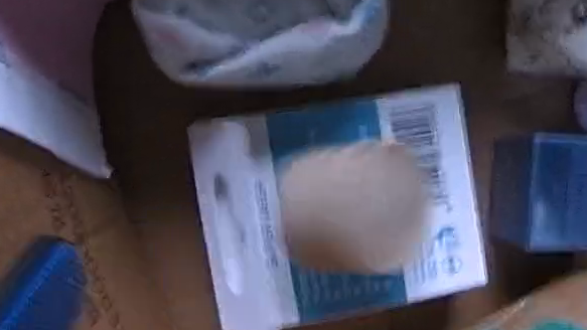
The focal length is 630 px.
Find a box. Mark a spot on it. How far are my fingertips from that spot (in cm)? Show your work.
Where the fingertips would meet: at (338, 241), depth: about 13.1 cm
Box: at (237, 155), depth: about 18.9 cm
Ahead = object depth - fingertip depth = 18.9 - 13.1 = 5.8 cm
Right of the fingertips: about -3.1 cm
Down from the fingertips: about -1.1 cm
Distance = sqrt(ahead^2 + right^2 + down^2) = sqrt(5.8^2 + (-3.1)^2 + (-1.1)^2) = 6.7 cm
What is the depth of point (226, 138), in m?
0.189
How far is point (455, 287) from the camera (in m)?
0.193
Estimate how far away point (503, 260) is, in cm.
22.0
